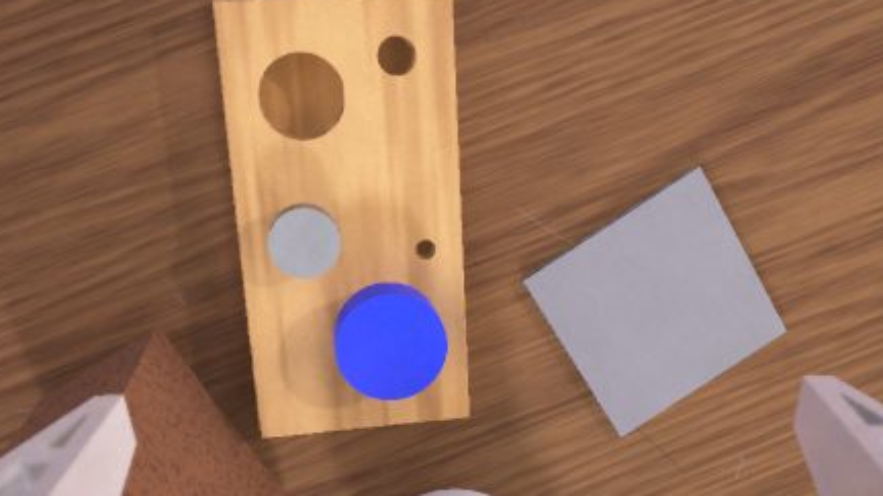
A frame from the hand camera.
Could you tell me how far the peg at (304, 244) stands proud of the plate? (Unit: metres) 0.008
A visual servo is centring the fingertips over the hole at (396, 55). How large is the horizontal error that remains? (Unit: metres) 0.039
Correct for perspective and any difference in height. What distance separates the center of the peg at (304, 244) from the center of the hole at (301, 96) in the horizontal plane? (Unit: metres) 0.038
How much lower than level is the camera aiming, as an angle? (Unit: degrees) 75
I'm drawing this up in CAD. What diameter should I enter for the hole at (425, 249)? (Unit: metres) 0.006
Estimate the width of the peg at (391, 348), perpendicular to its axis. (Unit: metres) 0.031
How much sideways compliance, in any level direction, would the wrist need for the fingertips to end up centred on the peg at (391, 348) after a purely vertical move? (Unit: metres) 0.038
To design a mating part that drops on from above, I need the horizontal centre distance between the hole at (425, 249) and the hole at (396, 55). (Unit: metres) 0.053
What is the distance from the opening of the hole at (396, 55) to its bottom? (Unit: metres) 0.010
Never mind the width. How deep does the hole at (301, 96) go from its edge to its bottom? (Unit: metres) 0.012
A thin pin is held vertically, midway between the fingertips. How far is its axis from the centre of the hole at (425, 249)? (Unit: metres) 0.020
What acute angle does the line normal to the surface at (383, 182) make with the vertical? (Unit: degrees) 0
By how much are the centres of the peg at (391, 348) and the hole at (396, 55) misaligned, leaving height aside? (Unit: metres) 0.077
